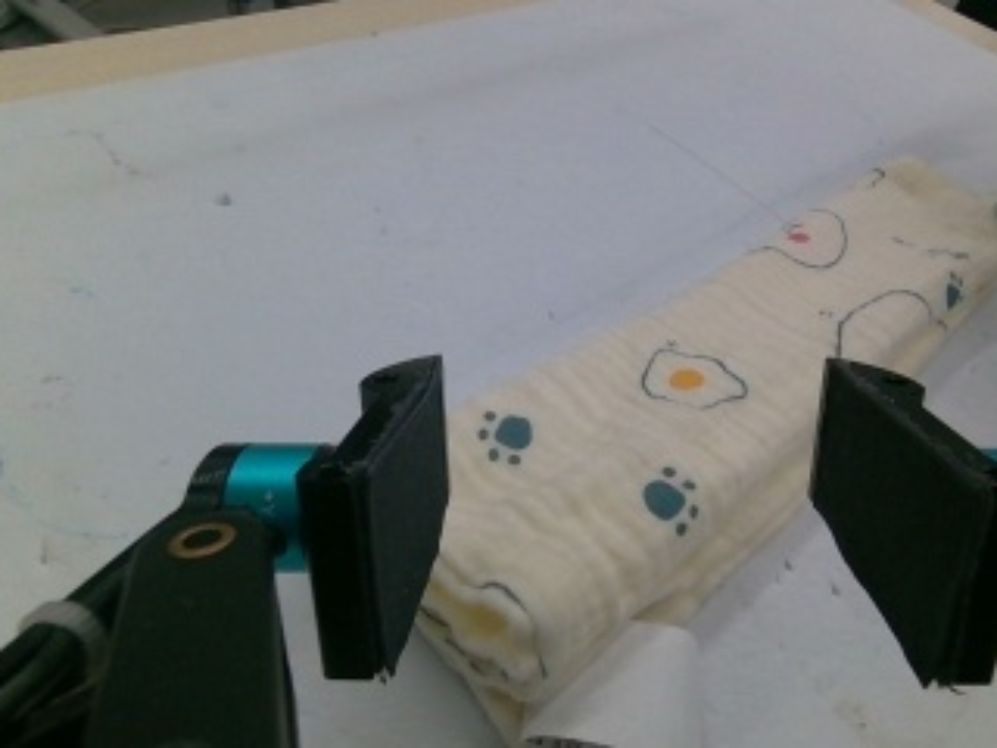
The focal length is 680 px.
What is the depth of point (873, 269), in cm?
25.4
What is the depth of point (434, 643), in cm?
15.6
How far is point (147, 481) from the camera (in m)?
0.17
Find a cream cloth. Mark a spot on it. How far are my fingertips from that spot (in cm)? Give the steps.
Where the fingertips would meet: pixel (625, 418), depth: about 11.4 cm
Cream cloth: pixel (627, 456), depth: about 17.3 cm
Ahead = object depth - fingertip depth = 17.3 - 11.4 = 5.9 cm
Right of the fingertips: about 0.6 cm
Down from the fingertips: about 1.4 cm
Distance = sqrt(ahead^2 + right^2 + down^2) = sqrt(5.9^2 + 0.6^2 + 1.4^2) = 6.1 cm
